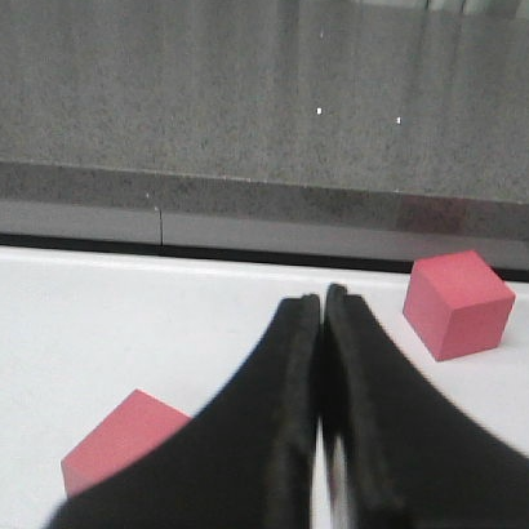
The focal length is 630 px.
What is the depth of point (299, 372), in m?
0.092
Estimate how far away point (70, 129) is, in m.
0.588
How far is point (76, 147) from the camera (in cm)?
56.1
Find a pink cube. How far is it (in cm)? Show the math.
Pixel: (458, 303)
Opposite edges: (406, 315), (513, 291)
Size in the image = sqrt((513 - 406)^2 + (315 - 291)^2) = 110 px
Physical size ≈ 9.3 cm
Distance from the camera = focal length * physical size / size in the image = 630 * 9.3 / 110 = 53.3 cm
